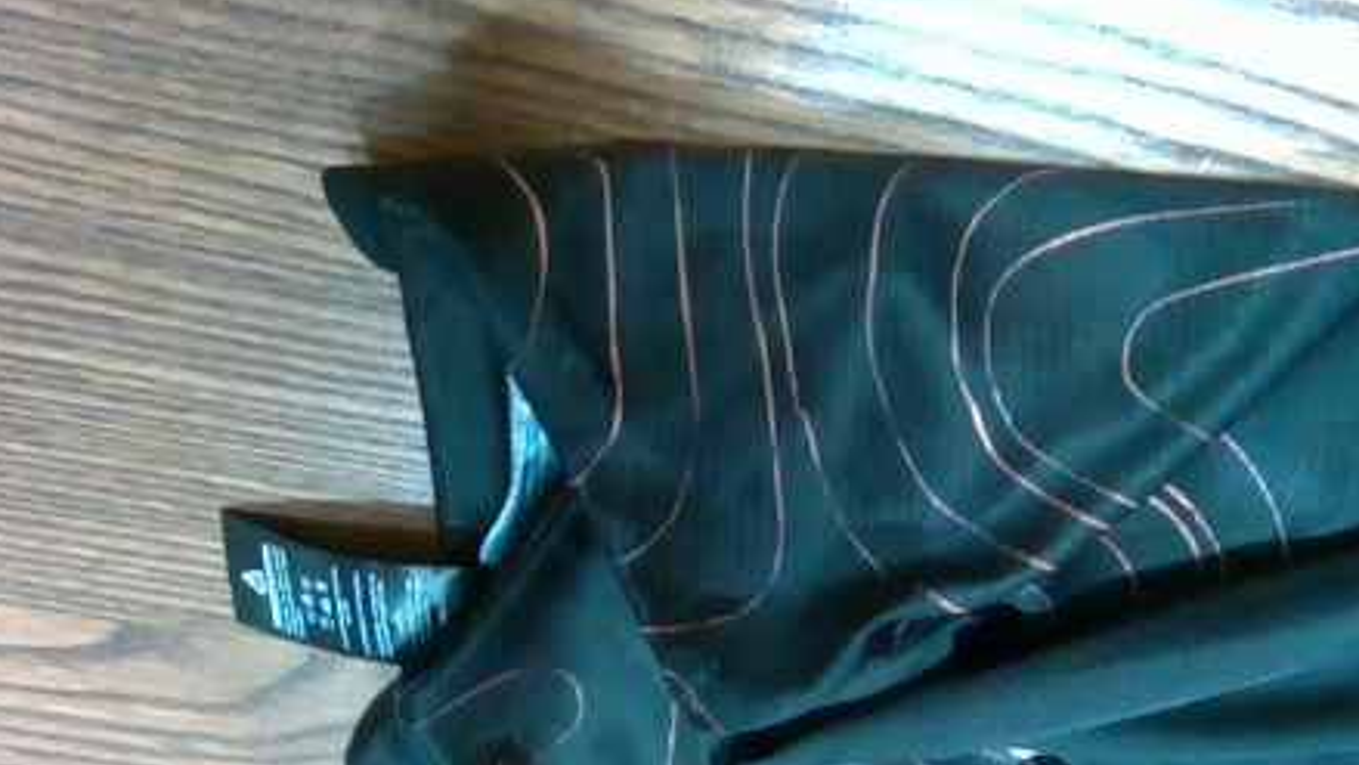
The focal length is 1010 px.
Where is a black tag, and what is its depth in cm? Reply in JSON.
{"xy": [351, 605], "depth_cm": 19.5}
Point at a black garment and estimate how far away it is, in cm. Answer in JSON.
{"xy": [1211, 484], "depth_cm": 17.3}
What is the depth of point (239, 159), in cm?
15.4
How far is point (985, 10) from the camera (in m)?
0.142
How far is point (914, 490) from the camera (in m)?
0.171
